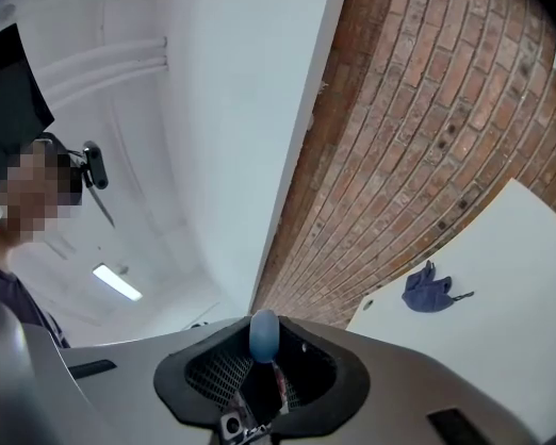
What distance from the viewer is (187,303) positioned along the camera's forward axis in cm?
289.2

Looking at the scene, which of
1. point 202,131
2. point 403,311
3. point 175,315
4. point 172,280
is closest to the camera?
point 403,311

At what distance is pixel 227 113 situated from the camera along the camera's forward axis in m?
0.73

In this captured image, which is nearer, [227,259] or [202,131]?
[202,131]

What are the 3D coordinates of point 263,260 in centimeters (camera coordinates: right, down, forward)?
(-11.5, 30.7, 127.8)

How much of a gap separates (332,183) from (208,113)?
0.81 meters

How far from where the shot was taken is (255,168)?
2.591 ft

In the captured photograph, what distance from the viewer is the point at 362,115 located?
0.49 meters

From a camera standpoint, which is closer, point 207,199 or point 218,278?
point 207,199

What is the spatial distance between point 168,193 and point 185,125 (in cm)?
123.5

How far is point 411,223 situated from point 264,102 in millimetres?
725

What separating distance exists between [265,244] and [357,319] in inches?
27.57

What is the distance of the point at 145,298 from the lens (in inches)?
101.39

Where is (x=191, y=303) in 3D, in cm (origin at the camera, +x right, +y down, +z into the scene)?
(-187.1, 174.8, 291.5)

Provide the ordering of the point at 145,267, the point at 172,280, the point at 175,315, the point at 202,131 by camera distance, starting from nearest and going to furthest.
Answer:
the point at 202,131
the point at 145,267
the point at 175,315
the point at 172,280

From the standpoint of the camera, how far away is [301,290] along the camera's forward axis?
124.4 cm

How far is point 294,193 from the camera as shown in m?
0.87

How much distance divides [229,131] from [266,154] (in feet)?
0.93

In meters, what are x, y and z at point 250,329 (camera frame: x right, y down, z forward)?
(-0.016, 0.067, 0.087)

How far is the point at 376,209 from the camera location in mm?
605

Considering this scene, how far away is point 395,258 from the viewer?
617 millimetres

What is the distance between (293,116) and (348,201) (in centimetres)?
40.5

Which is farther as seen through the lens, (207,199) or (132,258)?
(132,258)
